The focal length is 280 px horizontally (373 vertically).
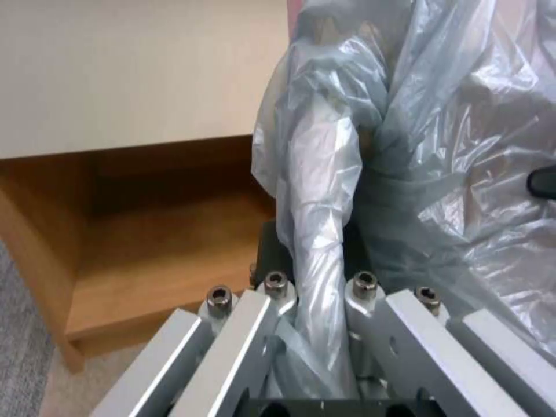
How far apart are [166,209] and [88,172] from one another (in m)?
0.156

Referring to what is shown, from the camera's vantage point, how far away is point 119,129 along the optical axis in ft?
0.909

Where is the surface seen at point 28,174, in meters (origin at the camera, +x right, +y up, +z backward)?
(-0.291, 0.030, -0.325)

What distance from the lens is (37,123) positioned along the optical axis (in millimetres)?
251

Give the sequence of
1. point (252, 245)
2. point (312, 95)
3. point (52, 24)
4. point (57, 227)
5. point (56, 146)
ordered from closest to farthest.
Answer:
1. point (312, 95)
2. point (52, 24)
3. point (56, 146)
4. point (57, 227)
5. point (252, 245)

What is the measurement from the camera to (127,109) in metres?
0.270

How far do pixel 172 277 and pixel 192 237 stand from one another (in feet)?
0.247

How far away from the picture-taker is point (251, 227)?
54.9 cm

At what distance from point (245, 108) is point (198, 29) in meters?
0.075

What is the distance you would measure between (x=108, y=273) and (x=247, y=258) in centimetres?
22.1

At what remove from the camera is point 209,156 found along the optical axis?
0.660 meters

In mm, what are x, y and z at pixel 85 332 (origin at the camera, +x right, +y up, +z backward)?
(-268, -129, -388)

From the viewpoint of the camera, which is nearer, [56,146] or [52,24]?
[52,24]

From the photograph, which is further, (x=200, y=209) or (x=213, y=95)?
(x=200, y=209)

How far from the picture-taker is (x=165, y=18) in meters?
0.245

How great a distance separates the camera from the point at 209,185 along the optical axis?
616mm

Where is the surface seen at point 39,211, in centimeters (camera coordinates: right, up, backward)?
(-29.4, -0.3, -34.4)

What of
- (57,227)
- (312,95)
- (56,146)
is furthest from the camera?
(57,227)

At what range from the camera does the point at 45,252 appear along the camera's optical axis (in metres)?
0.349

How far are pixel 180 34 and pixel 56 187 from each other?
0.925 ft

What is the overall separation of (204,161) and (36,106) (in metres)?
0.418

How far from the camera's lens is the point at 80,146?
27.2 centimetres

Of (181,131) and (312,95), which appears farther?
(181,131)
